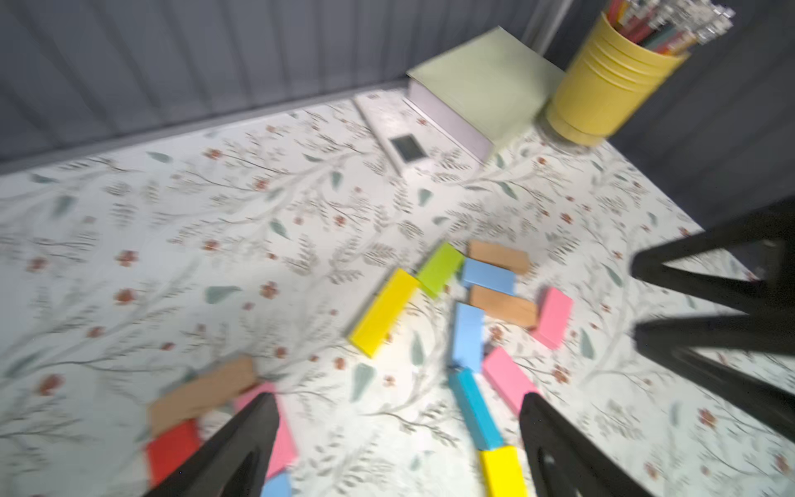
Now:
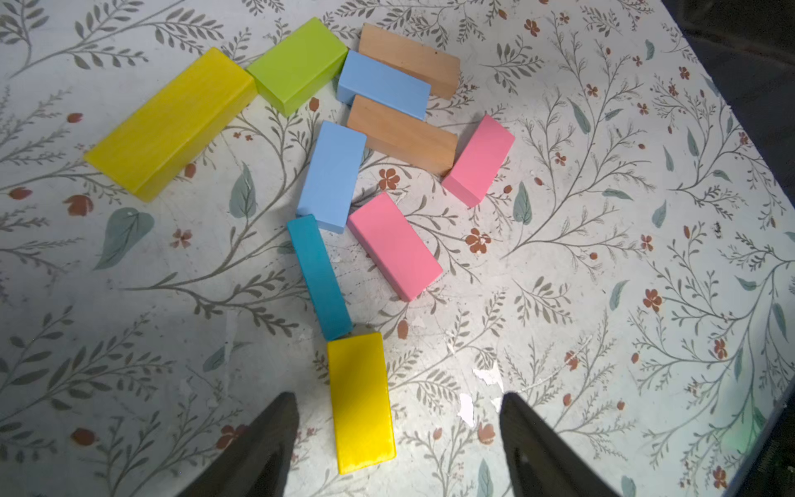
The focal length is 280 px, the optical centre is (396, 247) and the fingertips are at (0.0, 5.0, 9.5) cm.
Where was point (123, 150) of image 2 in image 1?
[366, 330]
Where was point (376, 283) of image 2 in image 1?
[500, 407]
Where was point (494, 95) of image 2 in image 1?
[551, 268]
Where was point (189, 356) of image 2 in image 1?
[401, 460]
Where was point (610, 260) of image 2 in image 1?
[662, 384]
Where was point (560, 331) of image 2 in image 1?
[636, 445]
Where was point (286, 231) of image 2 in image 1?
[443, 374]
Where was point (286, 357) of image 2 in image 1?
[454, 462]
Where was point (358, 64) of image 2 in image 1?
[472, 266]
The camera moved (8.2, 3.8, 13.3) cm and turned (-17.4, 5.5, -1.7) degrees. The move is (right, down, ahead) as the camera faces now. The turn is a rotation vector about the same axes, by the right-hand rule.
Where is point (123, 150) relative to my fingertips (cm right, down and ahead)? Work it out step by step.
In image 1: (366, 330)
Lens distortion: small
With the camera's turn undone = (366, 330) rotated by (17.4, -5.5, 1.7) degrees = (339, 242)
Disparity in x = 339 - 123 = 216 px
Pixels from centre = 339 - 396 = -57 px
Depth = (focal length * move right - pixels from centre * move ahead) / disparity = (280 * 8.2 - (-57) * 13.3) / 216 = (2296 - (-758.1)) / 216 = 3054.1 / 216 = 14.1 cm
Right of the camera ~ -13.8 cm
Down from the camera ~ -4.6 cm
From the fingertips = (right, down, depth) - fingertips = (-13.8, -4.6, 14.1) - (0.0, 5.0, 9.5) = (-13.8, -9.6, 4.6) cm
Between the fingers? no
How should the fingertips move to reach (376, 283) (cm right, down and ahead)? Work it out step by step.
In image 1: (500, 407)
Lens distortion: small
With the camera's turn undone = (500, 407) rotated by (17.4, -5.5, 1.7) degrees = (458, 308)
Disparity in x = 458 - 376 = 82 px
Pixels from centre = 458 - 396 = 62 px
Depth = (focal length * move right - pixels from centre * move ahead) / disparity = (280 * 8.2 - 62 * 13.3) / 82 = (2296 - 824.6) / 82 = 1471.4 / 82 = 17.9 cm
Right of the camera = (x - centre x) * depth / focal length = (376 - 396) * 17.9 / 280 = -1.3 cm
Down from the camera = (y - centre y) * depth / focal length = (283 - 247) * 17.9 / 280 = 2.3 cm
From the fingertips = (right, down, depth) - fingertips = (-1.3, 2.3, 17.9) - (0.0, 5.0, 9.5) = (-1.3, -2.7, 8.4) cm
Between the fingers? no
